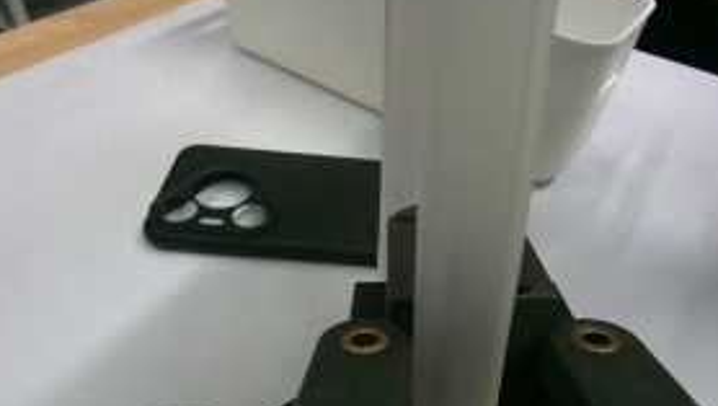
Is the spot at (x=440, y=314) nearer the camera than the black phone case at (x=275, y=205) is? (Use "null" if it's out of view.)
Yes
